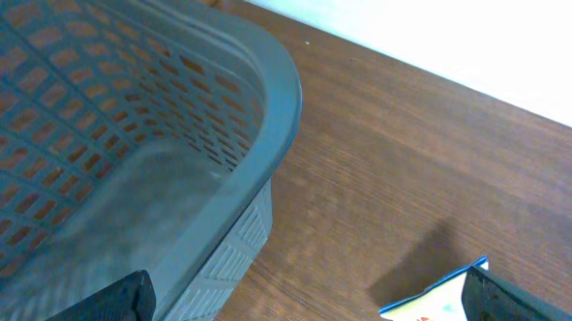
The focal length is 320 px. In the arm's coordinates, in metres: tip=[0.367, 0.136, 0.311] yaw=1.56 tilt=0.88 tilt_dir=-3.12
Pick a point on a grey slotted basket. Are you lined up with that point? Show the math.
Grey slotted basket: at (151, 87)
Spot straight below the gripper: (317, 308)
Gap right in the image: about -0.182 m
Gap up in the image: about 0.218 m
Image right, in the arm's axes = (cos(yaw), sin(yaw)) = (cos(1.56), sin(1.56)) = (0.011, 1.000)
Image up, in the arm's axes = (-sin(yaw), cos(yaw)) = (-1.000, 0.011)
Move = gap right * image right + gap up * image up = -0.182 * (0.011, 1.000) + 0.218 * (-1.000, 0.011) = (-0.220, -0.180) m
Goal = tip + move = (0.367, 0.136) + (-0.220, -0.180) = (0.147, -0.044) m
Length of the move = sqrt((-0.220)^2 + (-0.180)^2) = 0.284 m
Lined up (within 0.02 m)? 0.284 >= 0.02, so no
